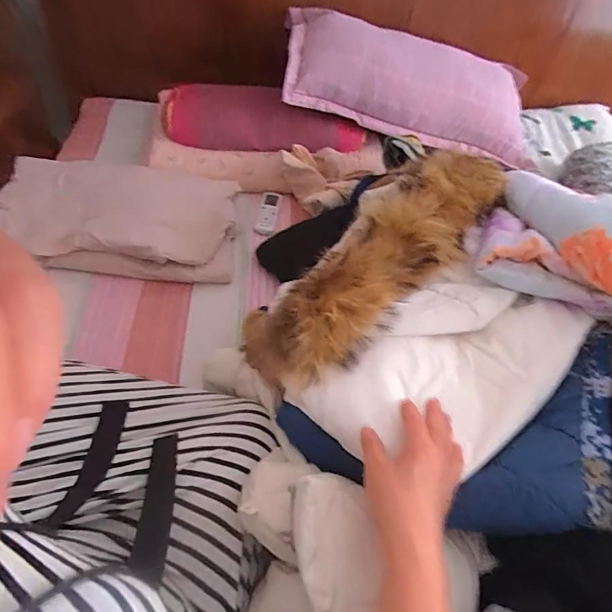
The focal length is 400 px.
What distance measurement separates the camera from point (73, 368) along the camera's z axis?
54.2cm

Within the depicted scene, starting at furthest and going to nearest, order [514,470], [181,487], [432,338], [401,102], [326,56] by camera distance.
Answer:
[401,102] > [326,56] > [432,338] > [181,487] > [514,470]

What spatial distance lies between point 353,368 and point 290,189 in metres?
0.632

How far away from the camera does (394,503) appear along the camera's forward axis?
1.101 feet

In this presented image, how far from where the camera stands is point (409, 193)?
63.2 cm

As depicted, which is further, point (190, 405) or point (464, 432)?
point (190, 405)

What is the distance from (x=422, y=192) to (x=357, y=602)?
540 mm

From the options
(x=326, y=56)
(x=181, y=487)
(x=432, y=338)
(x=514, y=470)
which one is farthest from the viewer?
(x=326, y=56)

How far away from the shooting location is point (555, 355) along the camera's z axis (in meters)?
0.487

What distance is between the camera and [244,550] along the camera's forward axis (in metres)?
0.435

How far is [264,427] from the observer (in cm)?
52.7

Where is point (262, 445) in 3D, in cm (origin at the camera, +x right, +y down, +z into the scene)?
(-5.6, 17.9, 50.9)

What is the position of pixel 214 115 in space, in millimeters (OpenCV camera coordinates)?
(-235, -488, 1014)

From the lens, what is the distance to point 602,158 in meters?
0.970

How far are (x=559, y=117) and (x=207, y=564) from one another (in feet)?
4.776

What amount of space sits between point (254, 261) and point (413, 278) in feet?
1.302

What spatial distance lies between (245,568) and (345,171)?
2.908 ft

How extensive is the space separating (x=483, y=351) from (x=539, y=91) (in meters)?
1.266

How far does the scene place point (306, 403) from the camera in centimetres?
47.9

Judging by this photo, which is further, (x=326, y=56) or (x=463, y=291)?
(x=326, y=56)

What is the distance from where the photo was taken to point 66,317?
74.9 cm

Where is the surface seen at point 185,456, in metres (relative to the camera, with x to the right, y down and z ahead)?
(-0.142, 0.177, 0.464)

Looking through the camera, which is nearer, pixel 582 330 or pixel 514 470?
pixel 514 470
